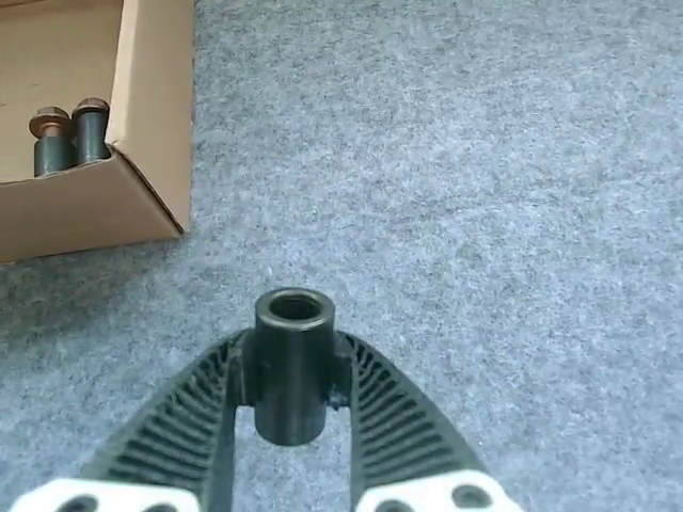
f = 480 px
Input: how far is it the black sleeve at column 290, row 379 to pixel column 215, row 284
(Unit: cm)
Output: Straight line: 10.5 cm.
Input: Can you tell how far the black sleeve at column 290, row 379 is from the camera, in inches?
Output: I'd estimate 4.4 in.
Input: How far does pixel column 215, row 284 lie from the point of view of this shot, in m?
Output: Close to 0.206 m.
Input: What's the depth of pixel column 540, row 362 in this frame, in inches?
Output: About 7.1 in.
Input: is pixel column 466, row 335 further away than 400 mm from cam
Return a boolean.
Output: False
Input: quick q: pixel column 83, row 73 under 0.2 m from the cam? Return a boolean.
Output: False
